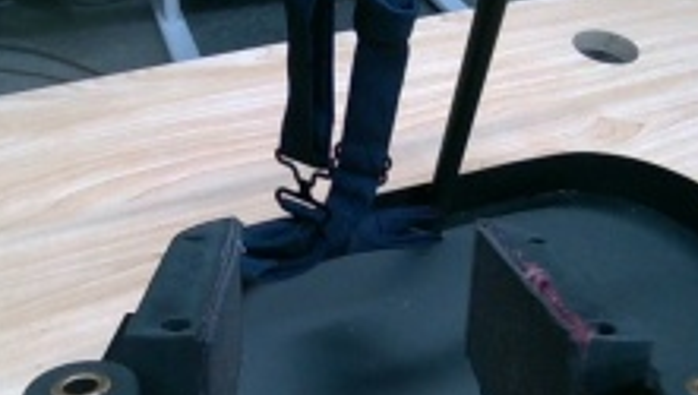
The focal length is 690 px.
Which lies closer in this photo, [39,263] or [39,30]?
[39,263]

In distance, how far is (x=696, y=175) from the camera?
443 millimetres

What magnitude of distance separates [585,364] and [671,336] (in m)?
0.31

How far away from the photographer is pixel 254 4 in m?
1.80

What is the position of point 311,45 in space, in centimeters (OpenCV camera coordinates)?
(-1.1, -4.2, 19.4)

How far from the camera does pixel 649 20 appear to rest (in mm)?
582

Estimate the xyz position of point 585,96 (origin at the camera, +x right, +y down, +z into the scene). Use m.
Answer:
(0.163, -0.070, 0.497)

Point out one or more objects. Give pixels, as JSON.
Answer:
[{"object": "dark blue woven strap", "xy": [339, 96]}]

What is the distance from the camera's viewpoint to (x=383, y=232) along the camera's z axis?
269 mm

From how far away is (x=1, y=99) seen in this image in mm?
439

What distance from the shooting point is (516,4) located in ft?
1.93

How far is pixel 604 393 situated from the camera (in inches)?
2.88

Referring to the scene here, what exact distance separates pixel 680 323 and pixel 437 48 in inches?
10.44

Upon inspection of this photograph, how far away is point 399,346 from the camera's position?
32.7 centimetres

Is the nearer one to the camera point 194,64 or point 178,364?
point 178,364

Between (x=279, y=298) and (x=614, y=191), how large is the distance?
8.17 inches

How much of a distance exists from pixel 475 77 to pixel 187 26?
1506 millimetres

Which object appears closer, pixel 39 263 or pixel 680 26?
pixel 39 263
